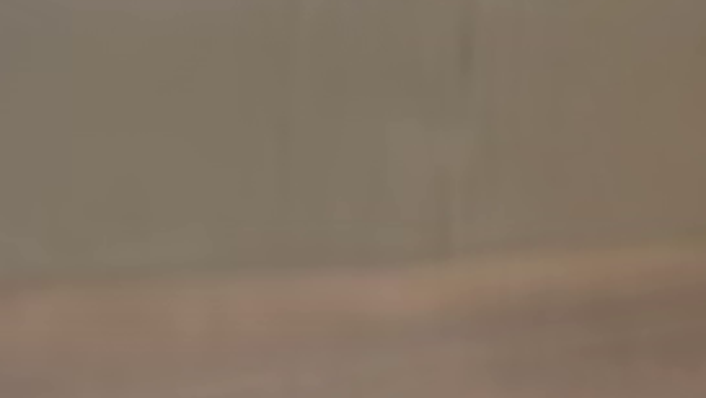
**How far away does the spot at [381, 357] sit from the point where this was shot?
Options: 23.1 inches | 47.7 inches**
23.1 inches

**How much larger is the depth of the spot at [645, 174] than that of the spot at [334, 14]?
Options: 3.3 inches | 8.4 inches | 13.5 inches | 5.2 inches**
5.2 inches

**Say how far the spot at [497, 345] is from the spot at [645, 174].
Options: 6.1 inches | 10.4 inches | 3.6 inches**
10.4 inches

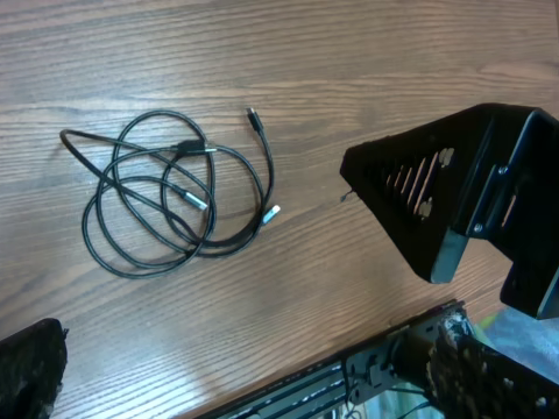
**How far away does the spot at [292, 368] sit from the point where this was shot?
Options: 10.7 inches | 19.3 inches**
19.3 inches

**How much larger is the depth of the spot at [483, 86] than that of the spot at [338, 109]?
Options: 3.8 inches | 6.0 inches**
6.0 inches

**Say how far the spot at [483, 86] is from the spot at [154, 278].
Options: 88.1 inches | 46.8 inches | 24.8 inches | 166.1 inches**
24.8 inches

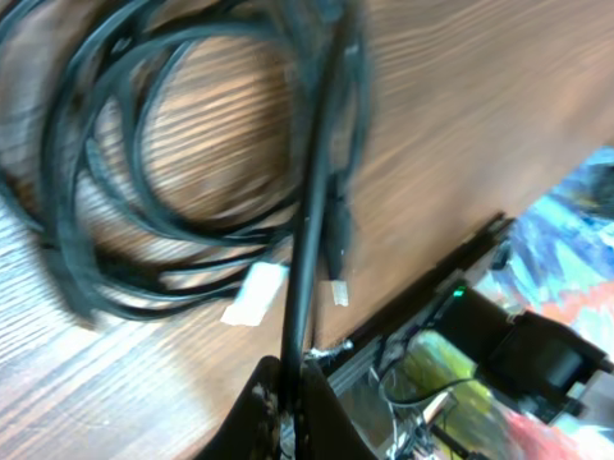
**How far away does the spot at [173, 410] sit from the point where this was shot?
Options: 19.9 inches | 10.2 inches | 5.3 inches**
10.2 inches

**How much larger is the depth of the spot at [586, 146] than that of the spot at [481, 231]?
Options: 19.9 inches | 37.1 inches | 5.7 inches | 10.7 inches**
5.7 inches

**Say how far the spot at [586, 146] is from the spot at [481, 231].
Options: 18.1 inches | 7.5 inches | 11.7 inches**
11.7 inches

